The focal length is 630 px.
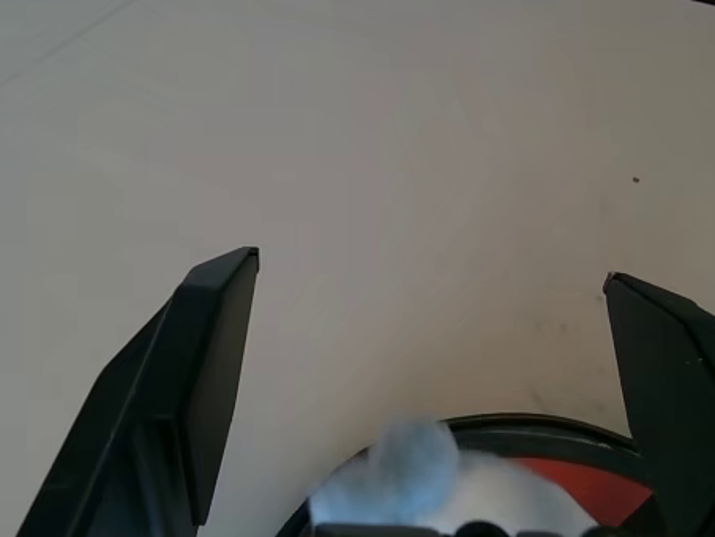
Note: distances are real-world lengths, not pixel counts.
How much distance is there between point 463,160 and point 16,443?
258 millimetres

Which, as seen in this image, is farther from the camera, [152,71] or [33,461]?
[152,71]

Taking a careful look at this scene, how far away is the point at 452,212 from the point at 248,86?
0.540 ft

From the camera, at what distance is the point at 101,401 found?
0.081m

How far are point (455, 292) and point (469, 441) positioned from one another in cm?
7.6

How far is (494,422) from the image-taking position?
25.2 cm

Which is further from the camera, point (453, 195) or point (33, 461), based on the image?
point (453, 195)

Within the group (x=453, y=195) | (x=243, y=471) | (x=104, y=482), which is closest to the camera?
(x=104, y=482)

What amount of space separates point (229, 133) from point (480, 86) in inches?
6.58

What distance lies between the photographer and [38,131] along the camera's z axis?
368 mm

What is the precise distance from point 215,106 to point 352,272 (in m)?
0.157

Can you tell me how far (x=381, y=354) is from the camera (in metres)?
0.272

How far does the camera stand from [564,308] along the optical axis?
0.291m

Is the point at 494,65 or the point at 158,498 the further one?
the point at 494,65

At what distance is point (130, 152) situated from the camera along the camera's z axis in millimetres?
357

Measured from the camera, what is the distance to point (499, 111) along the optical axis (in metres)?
0.391

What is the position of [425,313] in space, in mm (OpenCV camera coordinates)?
(31, 20, 287)

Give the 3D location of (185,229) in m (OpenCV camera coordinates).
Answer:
(-0.086, -0.020, 0.317)

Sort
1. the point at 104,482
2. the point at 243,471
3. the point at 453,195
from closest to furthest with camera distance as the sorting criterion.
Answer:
the point at 104,482, the point at 243,471, the point at 453,195

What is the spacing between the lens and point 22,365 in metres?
0.267

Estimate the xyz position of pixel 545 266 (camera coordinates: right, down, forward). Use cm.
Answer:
(9.3, -0.1, 30.7)

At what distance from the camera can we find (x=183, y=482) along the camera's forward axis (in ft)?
0.277

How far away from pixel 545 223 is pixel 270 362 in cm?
16.1
